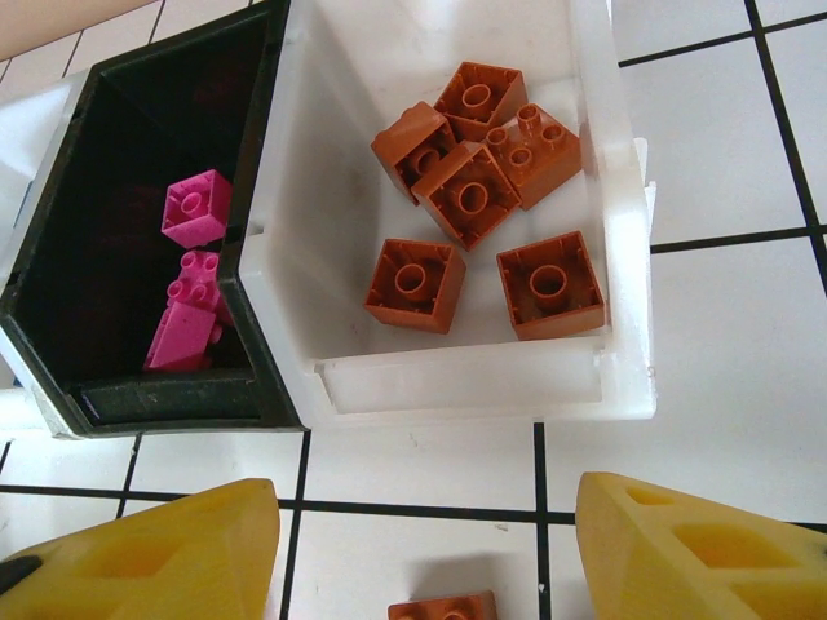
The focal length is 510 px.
Query: how far sideways is the pink brick at pixel (197, 209) from the tool tip
Result: 118 mm to the left.
Query: which direction should the robot hand go, and how much, to face the white bin at pixel (359, 61) straight on
Result: Move the gripper 28 mm to the left and 73 mm up.
Query: From where the fingers are now, what move reaches the orange-brown brick at pixel (535, 149)? Give all three directions.
Result: To get to the orange-brown brick at pixel (535, 149): 48 mm to the right, 40 mm up and 151 mm forward.
Query: How do I reposition the tool tip sideways and up or down so it's aimed at the black plastic bin at pixel (176, 109)?
Result: Correction is 129 mm to the left and 50 mm up.
Query: Report the pink brick at pixel (197, 209)'s offset above or below the gripper's aim line in the tool frame.
Result: Moving 2 mm up aligns it.
Query: I need the approach-axis distance from the fingertips to the pink brick at pixel (197, 209).
Result: Something like 198 mm.
Query: How far forward must the end effector still travel before its fingertips draw level with the white bin at pixel (359, 61)?
Result: Estimated 197 mm.
